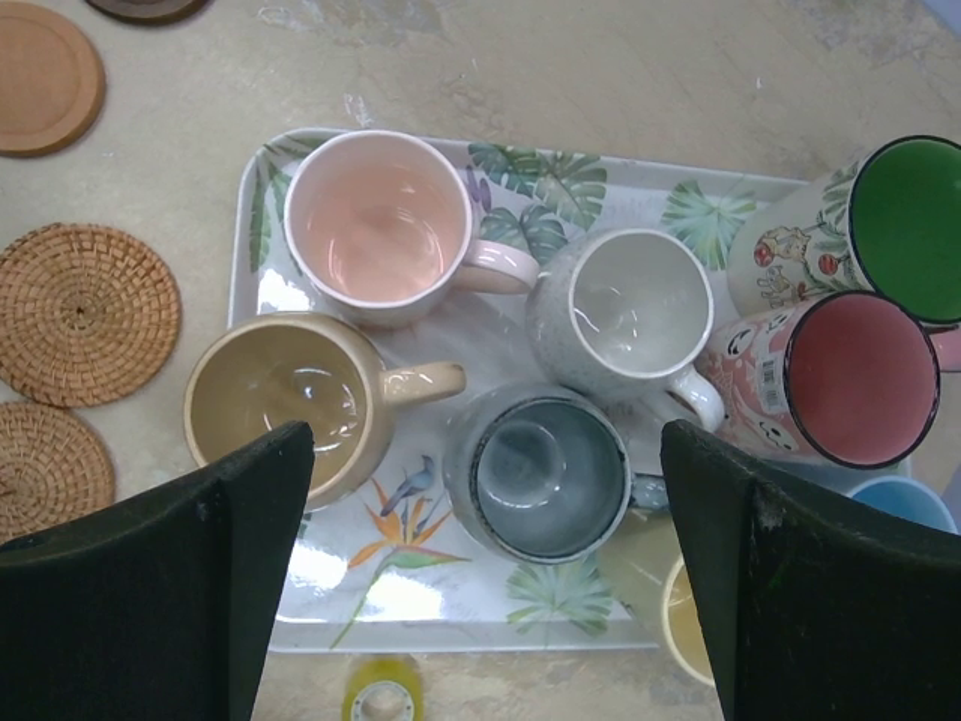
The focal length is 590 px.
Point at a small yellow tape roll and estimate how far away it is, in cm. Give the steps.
Position in the image: (388, 676)
Edges: (347, 688), (421, 688)
Apparent span = 421 − 347 = 74 px
True span ≈ 4.3 cm
Depth = focal length × true span / apparent span = 590 × 4.3 / 74 = 34.3 cm
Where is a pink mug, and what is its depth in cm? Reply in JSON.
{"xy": [829, 379], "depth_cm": 34.8}
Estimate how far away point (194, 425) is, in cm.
26.1
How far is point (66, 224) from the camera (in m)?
0.342
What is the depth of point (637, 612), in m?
0.312
